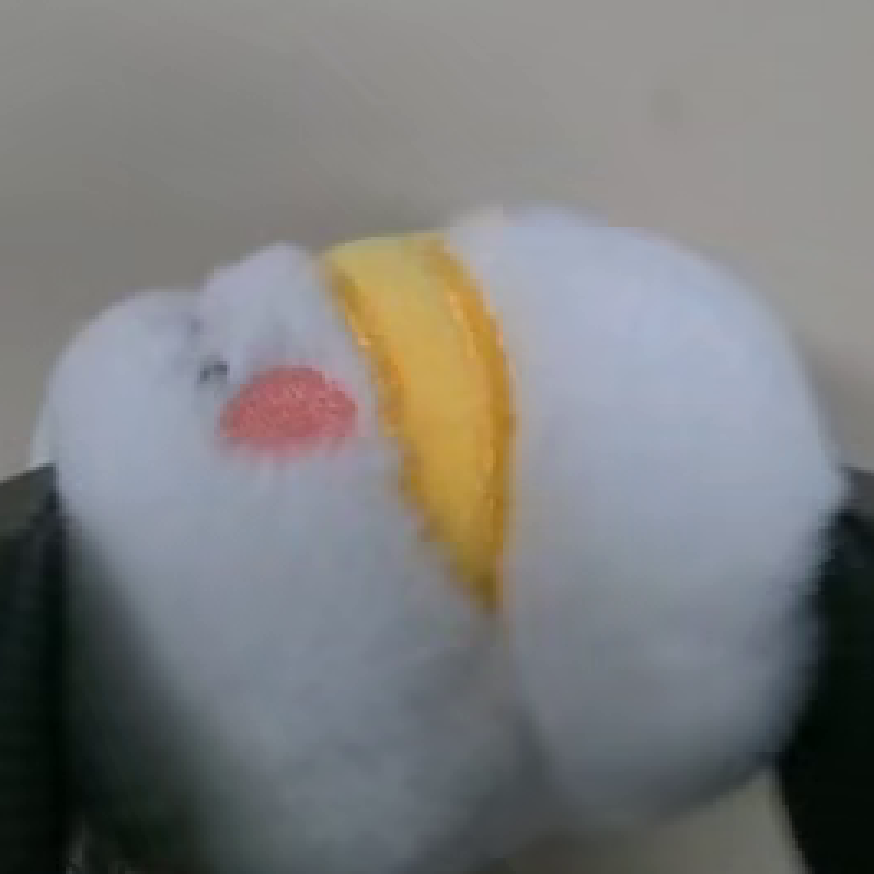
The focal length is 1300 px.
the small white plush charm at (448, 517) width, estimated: 4.9 centimeters
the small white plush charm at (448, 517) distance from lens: 7.9 centimeters
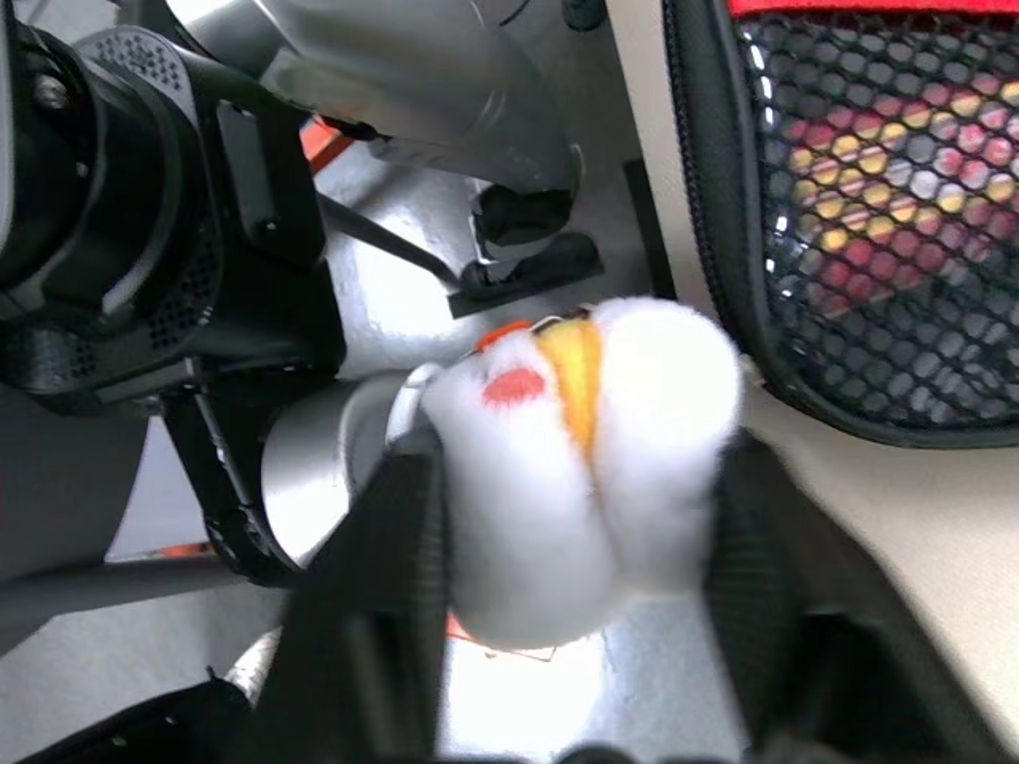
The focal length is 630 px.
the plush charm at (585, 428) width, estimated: 3.6 centimeters
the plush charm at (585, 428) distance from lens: 8.0 centimeters
